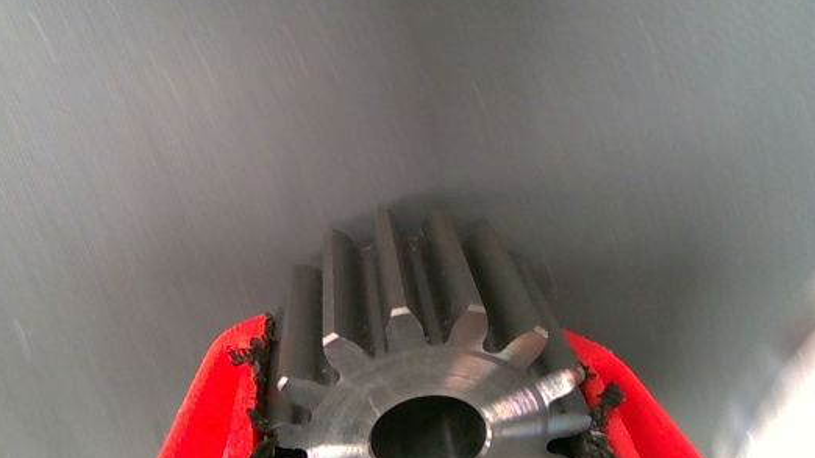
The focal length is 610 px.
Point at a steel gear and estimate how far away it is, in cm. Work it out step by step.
Position in the image: (427, 371)
Edge pixels: (274, 374), (580, 382)
Apparent size = √((580 − 274)² + (382 − 374)²) = 306 px
Real size ≈ 3.8 cm
Depth = focal length × real size ÷ apparent size = 610 × 3.8 ÷ 306 = 7.6 cm
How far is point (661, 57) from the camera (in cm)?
8.4
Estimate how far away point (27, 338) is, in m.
0.101
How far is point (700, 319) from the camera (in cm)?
10.5
